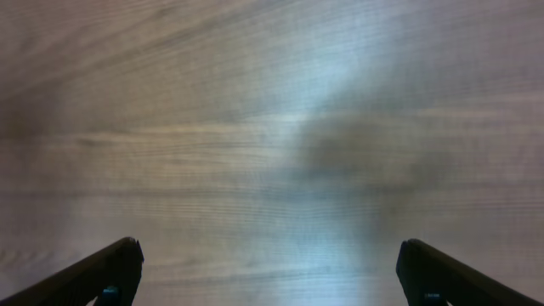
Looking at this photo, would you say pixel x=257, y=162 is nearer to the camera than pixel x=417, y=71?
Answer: Nope
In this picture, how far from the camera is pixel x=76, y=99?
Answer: 32.7 cm
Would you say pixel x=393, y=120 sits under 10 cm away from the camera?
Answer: Nope
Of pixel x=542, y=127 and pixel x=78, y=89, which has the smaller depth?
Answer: Pixel x=542, y=127
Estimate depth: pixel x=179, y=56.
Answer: 28.5 cm
